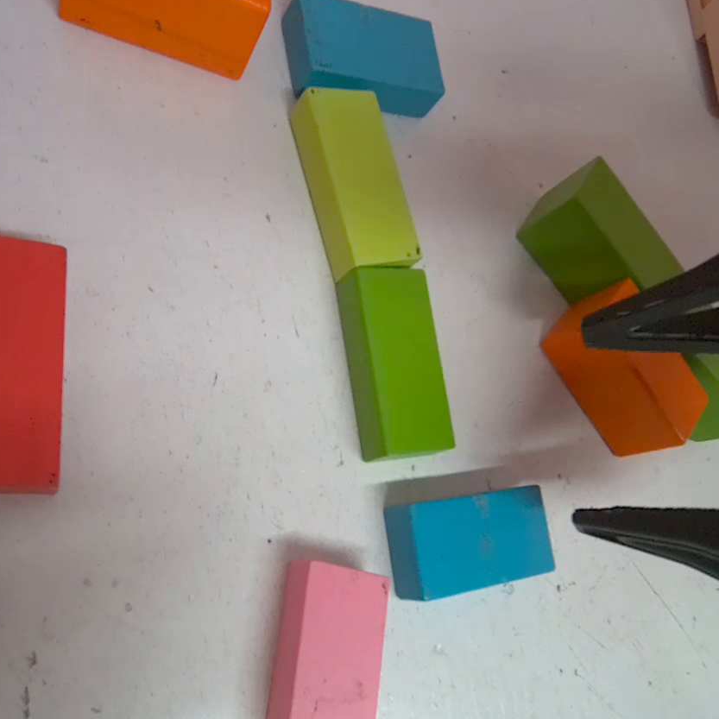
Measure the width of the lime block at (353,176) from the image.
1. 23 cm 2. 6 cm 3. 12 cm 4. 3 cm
4

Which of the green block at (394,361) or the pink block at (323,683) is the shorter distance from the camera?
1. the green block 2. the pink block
2

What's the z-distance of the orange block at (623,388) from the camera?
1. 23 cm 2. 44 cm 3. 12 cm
1

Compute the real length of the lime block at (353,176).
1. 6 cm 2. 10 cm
1

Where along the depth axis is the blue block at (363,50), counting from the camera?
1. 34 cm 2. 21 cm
2

